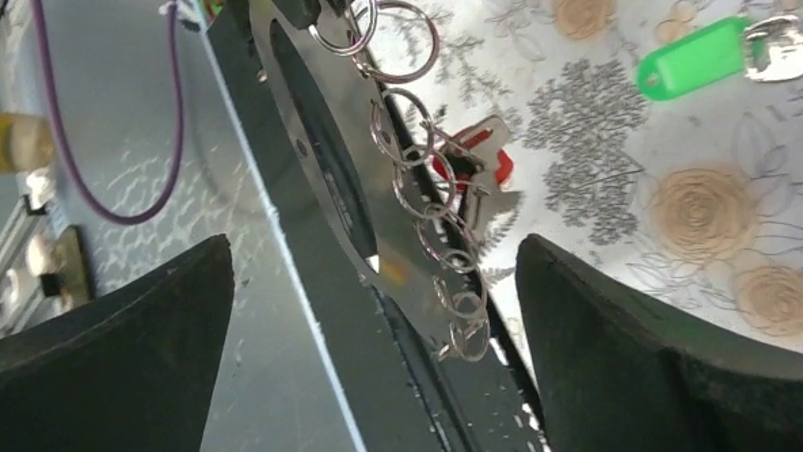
Prompt: What's the camera depth reading for the thin key near column 776, row 35 (centimetres)? Tell me briefly.
Response: Looks like 22.3 cm.

Prompt: distance camera the green key near column 700, row 59
(Unit: centimetres) Tell me briefly.
Response: Roughly 23.7 cm from the viewpoint.

Prompt: width of the green key near column 700, row 59 (centimetres)? Tell me briefly.
Response: Around 2.2 cm, I'd say.

